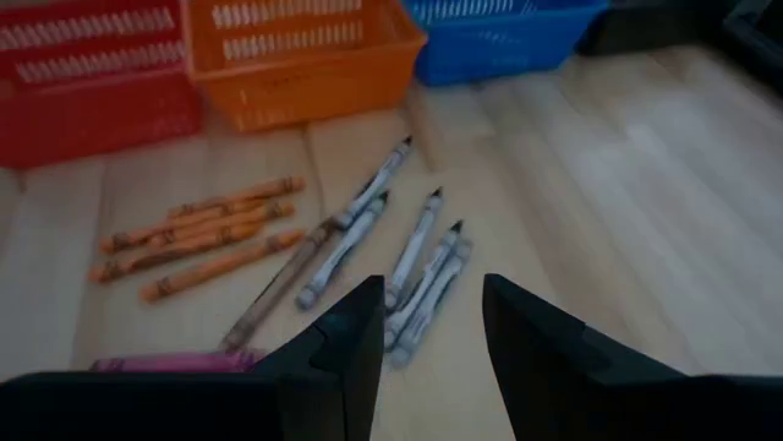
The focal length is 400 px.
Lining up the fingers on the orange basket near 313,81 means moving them 2.5 inches left and 2.0 inches up.
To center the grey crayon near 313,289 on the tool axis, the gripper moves 2.1 inches left and 2.1 inches down.
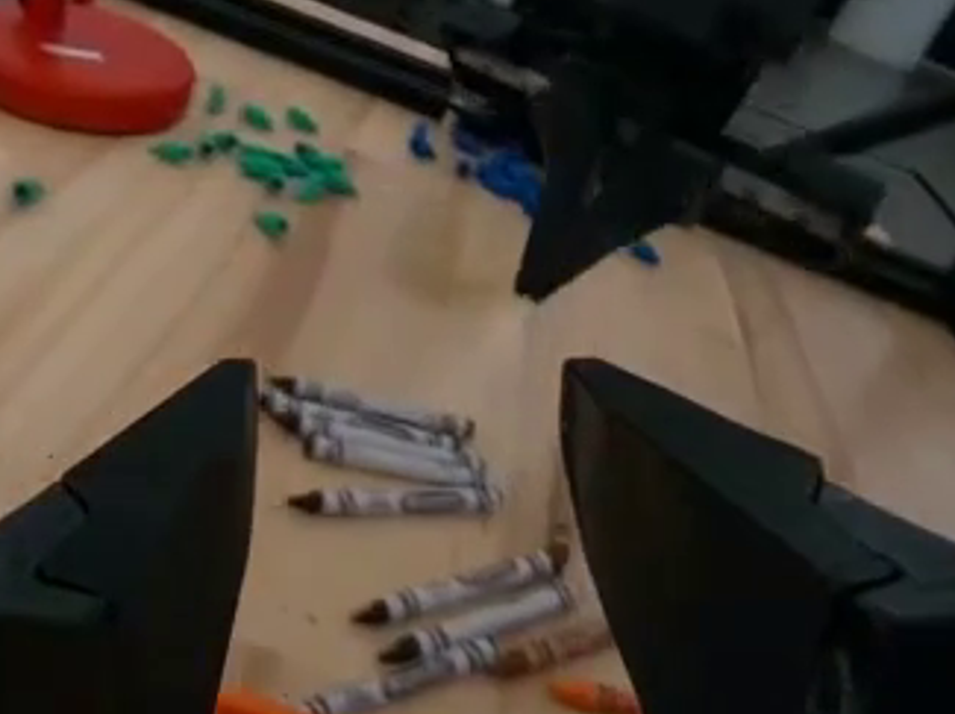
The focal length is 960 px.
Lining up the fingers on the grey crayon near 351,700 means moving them 0.3 inches left and 6.8 inches down.
